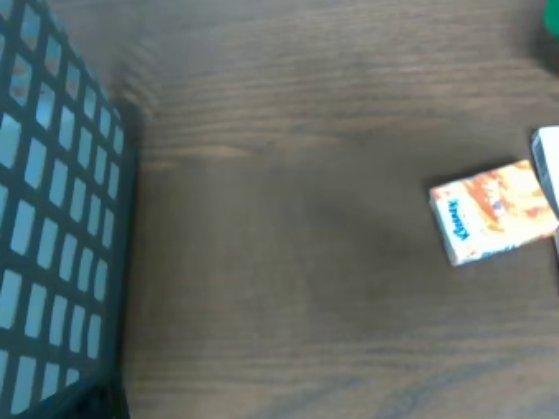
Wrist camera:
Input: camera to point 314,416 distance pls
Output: approx. 355 mm
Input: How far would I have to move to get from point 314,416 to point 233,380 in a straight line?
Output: approx. 62 mm
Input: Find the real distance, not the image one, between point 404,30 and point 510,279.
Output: approx. 236 mm
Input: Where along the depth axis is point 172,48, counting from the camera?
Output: approx. 512 mm
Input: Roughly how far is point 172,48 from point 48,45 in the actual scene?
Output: approx. 196 mm
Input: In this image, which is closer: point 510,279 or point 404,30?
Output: point 510,279
